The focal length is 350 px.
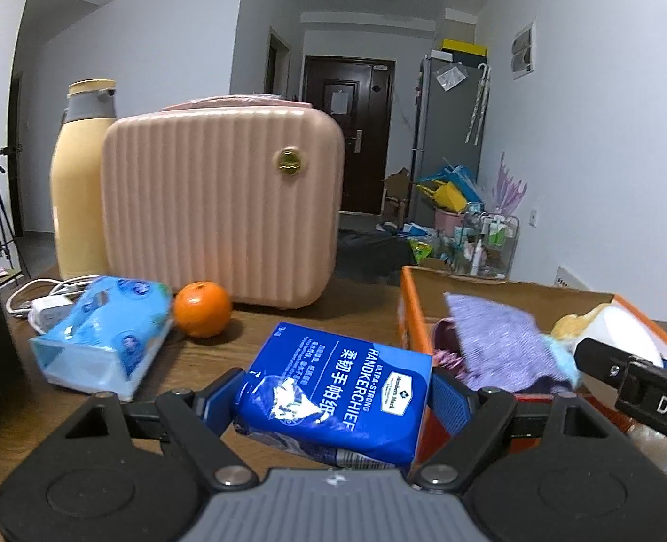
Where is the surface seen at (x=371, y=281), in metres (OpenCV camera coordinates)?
(0.130, 0.035, 1.203)

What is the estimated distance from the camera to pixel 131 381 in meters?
0.247

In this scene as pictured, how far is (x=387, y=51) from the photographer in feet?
12.894

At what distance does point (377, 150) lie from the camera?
4453 millimetres

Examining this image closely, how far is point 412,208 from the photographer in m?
2.922

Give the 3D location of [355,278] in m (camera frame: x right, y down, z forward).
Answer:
(0.076, 0.026, 1.210)

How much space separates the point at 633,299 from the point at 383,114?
13.423 feet

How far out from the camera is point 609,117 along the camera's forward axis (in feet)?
3.041

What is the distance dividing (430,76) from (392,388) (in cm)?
299.9

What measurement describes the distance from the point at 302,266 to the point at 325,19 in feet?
14.953

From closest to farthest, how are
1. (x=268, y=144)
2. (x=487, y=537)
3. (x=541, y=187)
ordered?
(x=487, y=537) < (x=268, y=144) < (x=541, y=187)

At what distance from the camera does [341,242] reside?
1239 mm

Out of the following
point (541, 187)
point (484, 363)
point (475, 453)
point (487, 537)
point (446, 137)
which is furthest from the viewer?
point (446, 137)

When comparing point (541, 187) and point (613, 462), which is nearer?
point (613, 462)

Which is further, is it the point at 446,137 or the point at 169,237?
the point at 446,137

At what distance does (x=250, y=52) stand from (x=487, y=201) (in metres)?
2.280

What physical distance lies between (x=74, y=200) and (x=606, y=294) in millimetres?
771

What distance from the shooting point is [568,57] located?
1.169 m

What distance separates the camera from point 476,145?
2668 mm

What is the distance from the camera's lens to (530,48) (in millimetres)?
1538

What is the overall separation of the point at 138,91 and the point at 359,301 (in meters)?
2.895

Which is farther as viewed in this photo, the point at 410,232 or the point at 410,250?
the point at 410,232

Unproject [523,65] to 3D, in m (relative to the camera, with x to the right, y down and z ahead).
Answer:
(1.163, -1.285, 1.665)
